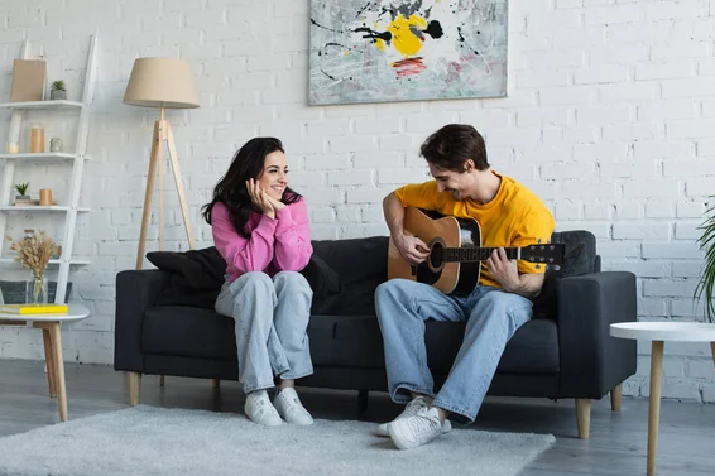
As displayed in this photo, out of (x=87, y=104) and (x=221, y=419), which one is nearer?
(x=221, y=419)

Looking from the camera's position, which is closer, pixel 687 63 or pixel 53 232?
pixel 687 63

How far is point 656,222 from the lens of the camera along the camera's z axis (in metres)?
3.90

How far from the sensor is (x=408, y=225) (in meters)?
3.52

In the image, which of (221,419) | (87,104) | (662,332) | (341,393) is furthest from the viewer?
(87,104)

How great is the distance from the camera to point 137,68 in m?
4.50

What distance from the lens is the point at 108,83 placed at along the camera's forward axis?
4995 millimetres

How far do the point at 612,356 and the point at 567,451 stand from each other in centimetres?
45

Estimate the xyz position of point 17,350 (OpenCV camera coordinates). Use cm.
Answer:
(-187, 62, 519)

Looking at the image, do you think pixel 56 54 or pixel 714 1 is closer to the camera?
pixel 714 1

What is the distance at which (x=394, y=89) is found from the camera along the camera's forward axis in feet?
14.1

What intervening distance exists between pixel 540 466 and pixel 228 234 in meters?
1.44

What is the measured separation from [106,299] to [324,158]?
4.69 feet

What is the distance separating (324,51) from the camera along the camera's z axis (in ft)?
14.6

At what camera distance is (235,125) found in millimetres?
4695

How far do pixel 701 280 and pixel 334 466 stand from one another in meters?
1.92

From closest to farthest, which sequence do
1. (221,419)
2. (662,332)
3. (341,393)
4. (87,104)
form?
1. (662,332)
2. (221,419)
3. (341,393)
4. (87,104)

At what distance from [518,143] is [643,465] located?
179 cm

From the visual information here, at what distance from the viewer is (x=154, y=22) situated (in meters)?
4.88

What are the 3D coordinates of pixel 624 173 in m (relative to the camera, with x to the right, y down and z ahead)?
(1.12, -0.27, 3.95)

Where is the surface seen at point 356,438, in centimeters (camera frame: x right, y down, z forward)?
(0, 63, 297)

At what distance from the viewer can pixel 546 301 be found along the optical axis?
10.7 feet

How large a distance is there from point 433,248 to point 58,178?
2588 mm
